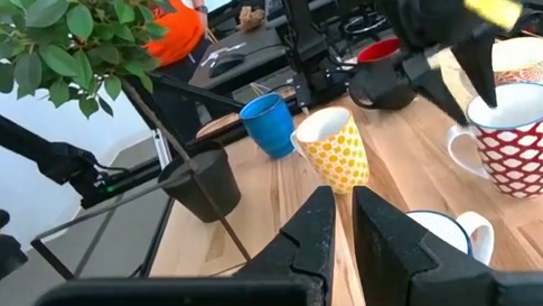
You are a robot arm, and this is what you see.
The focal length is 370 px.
Relative to the jaws, the side-to-side position of the orange-rimmed yellow mug at pixel (x=347, y=165) is 37 mm right.
Measured at the fingertips, my distance to the handle at pixel (x=475, y=223) is 222 mm.
The estimated depth of the orange-rimmed yellow mug at pixel (x=347, y=165) from the camera is 498 mm.
Relative to the end effector, the red-and-white patterned mug at pixel (x=514, y=130) falls on the right.
